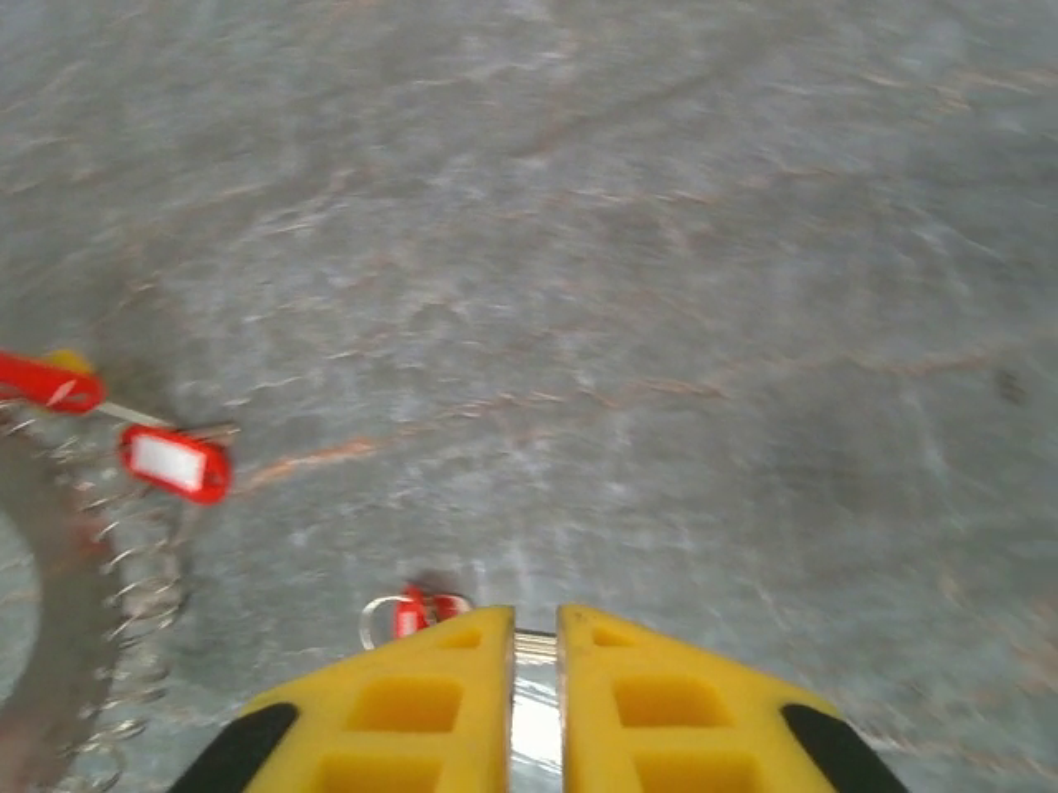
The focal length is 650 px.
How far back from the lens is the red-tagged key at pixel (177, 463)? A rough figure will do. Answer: I'd estimate 23 centimeters.
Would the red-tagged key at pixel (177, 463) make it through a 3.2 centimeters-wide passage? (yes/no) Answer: Yes
